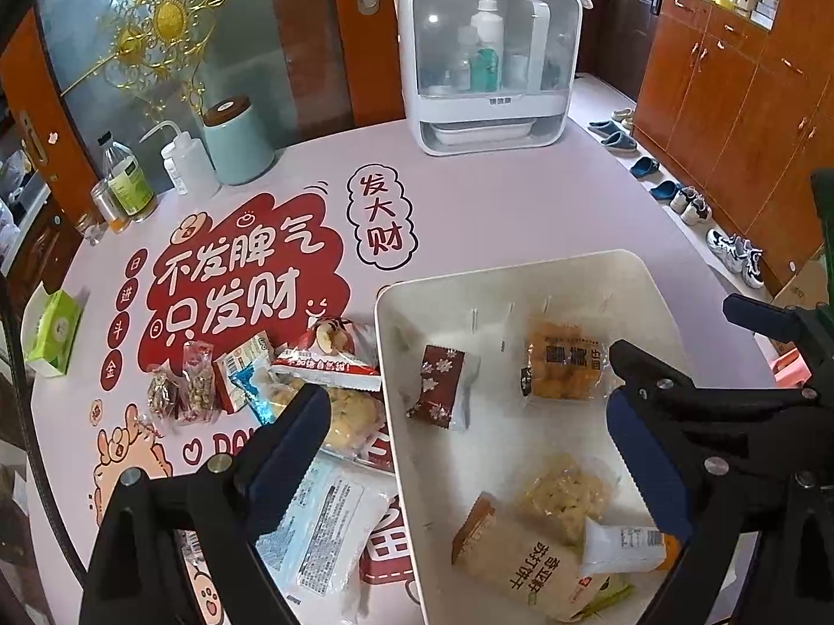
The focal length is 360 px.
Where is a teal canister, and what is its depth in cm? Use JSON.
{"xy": [236, 142], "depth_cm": 45.3}
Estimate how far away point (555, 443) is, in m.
0.290
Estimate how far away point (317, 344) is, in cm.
26.8
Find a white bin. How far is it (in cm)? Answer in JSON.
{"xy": [442, 468], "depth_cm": 27.7}
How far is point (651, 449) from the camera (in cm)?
7.9
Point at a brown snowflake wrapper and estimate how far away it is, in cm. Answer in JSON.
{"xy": [449, 372], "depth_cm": 31.6}
